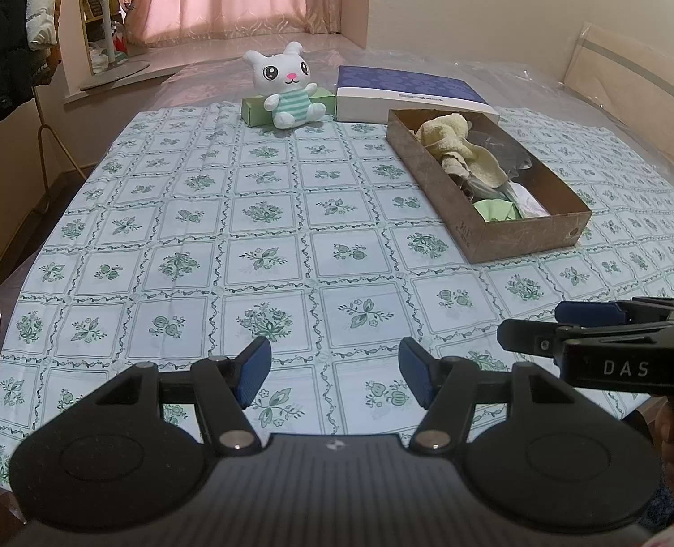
What's the depth of the small green box at (255, 108) in this frame (cm)? Answer: about 59.4 cm
How far from the camera would you say the spot at pixel (507, 166) is (cm)? Answer: about 43.9 cm
which is deeper the spot at pixel (70, 182) or the spot at pixel (135, 264) Answer: the spot at pixel (70, 182)
The spot at pixel (270, 143) is how far from the camera (cm)? Answer: about 56.2 cm
What distance is the spot at pixel (320, 15) from the camera at (cm)? Answer: about 158.3 cm
Give me the range from the camera to the spot at pixel (498, 351). I need it in cm. Answer: about 30.2 cm
How far is the spot at pixel (270, 143) to the small green box at (255, 108) (cm)? Answer: about 10.7 cm
